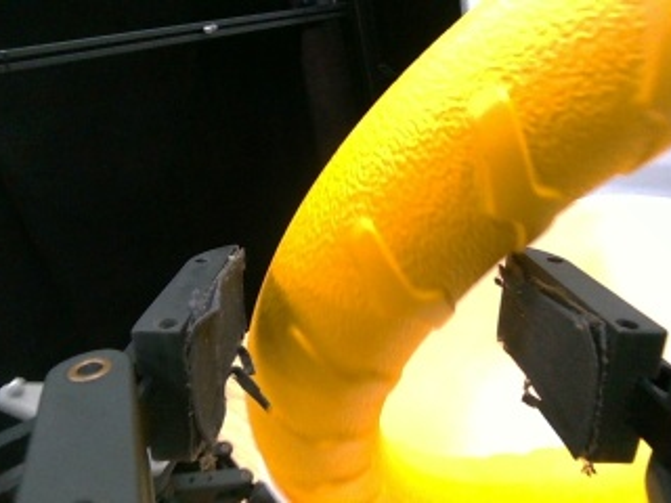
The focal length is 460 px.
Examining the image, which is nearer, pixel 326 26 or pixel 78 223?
pixel 78 223

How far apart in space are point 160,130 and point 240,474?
1045 mm

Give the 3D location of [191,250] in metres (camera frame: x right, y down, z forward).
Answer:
(-0.396, -0.003, 1.256)

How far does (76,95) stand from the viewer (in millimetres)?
997

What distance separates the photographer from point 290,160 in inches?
55.90

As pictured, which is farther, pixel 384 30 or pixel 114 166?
pixel 384 30

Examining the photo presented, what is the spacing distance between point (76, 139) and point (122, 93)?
0.151m

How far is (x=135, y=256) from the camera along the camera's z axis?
116.1 cm

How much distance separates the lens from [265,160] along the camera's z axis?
1357 millimetres

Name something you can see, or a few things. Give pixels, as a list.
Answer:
- tube (477,158)

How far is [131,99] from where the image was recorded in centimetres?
107.3

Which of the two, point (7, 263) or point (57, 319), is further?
point (57, 319)

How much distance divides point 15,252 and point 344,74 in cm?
104.6

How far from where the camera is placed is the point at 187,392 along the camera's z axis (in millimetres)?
76

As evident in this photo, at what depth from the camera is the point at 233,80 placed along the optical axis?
1.234 meters

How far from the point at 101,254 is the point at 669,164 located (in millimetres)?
1693

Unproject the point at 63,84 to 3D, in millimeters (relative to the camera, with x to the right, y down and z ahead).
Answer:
(-588, -362, 977)

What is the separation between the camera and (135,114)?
108.6cm
